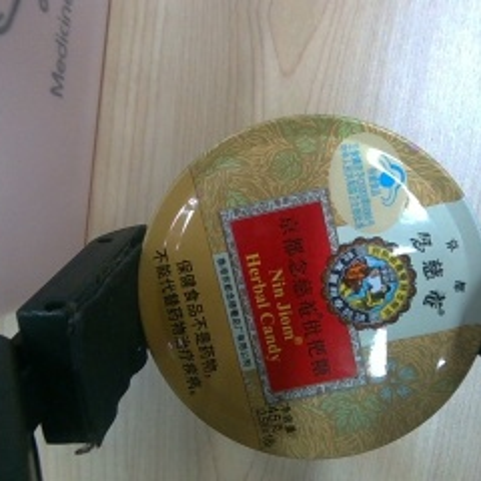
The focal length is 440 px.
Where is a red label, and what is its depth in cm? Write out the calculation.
Pixel: (283, 243)
Opposite edges: (275, 210), (316, 384)
Apparent span = √((316 − 275)² + (384 − 210)²) = 179 px
Actual span ≈ 3.6 cm
Distance from the camera = focal length × actual span ÷ apparent span = 440 × 3.6 ÷ 179 = 8.8 cm
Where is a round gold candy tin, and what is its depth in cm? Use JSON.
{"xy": [315, 271], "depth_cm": 8.3}
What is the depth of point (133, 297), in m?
0.087
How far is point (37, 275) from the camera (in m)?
0.144
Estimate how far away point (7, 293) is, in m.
0.132
